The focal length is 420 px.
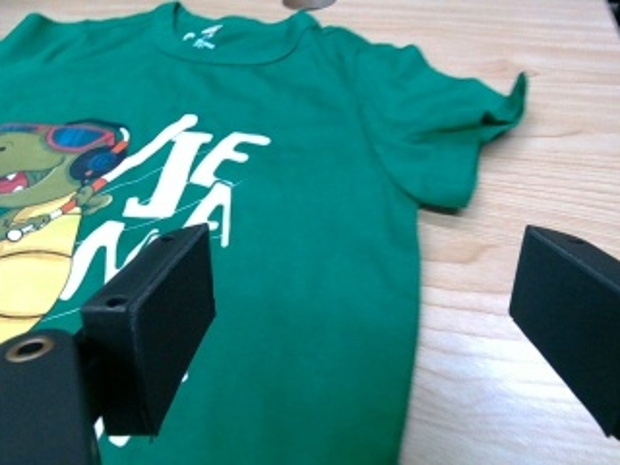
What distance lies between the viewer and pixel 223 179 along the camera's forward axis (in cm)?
22.4

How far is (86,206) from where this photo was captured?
21.9cm

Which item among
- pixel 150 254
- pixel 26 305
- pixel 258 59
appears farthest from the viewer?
pixel 258 59

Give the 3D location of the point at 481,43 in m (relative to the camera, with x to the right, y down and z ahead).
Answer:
(0.128, -0.141, 0.309)

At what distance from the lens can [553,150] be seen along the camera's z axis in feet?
0.74

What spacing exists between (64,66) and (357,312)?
11.78 inches

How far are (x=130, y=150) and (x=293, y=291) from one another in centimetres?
14.1

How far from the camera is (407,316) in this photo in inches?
6.52

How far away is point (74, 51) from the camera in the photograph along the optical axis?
1.102 feet

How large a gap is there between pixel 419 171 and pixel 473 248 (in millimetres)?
49

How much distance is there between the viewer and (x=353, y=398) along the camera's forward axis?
0.14 m

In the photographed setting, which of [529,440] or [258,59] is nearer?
[529,440]

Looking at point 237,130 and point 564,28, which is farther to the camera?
point 564,28

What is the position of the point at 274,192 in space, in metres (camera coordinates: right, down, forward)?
(-0.018, -0.020, 0.215)

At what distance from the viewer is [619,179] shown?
0.687 ft

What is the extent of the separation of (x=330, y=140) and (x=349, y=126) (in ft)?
0.05

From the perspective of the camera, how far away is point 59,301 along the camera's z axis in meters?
0.18
